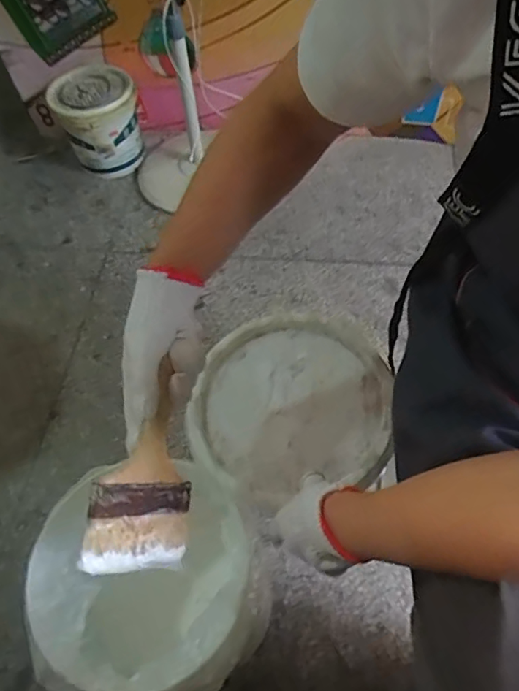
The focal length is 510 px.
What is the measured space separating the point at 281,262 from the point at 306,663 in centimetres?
92.8

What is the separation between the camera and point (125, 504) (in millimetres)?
440

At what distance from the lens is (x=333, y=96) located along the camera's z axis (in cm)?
32.6

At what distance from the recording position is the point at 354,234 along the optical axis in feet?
4.648

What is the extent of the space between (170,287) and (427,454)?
10.42 inches

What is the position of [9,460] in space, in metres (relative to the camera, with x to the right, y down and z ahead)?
(-0.560, 0.258, 1.144)

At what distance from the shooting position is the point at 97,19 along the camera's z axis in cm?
144.6

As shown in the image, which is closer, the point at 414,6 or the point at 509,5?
the point at 509,5

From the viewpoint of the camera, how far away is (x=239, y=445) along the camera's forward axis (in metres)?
0.589

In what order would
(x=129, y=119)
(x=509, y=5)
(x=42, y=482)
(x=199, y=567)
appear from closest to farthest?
(x=509, y=5) → (x=199, y=567) → (x=42, y=482) → (x=129, y=119)

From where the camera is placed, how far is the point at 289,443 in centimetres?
58.0

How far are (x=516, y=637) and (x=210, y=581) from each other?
45.0cm

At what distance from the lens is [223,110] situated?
1.613 metres

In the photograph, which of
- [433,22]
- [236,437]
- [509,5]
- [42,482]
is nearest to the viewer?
[509,5]

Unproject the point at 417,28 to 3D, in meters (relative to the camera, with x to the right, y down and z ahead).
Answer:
(0.075, -0.150, 0.241)

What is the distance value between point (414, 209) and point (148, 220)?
0.778m

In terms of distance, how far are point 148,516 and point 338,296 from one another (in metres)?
0.956

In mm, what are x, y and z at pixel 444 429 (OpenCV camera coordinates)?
(143, 65, 395)

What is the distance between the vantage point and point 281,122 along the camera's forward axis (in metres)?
0.425

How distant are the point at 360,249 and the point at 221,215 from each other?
0.989 metres

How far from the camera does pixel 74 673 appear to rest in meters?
0.518

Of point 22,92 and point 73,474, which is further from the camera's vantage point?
point 22,92

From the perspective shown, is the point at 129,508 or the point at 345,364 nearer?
the point at 129,508
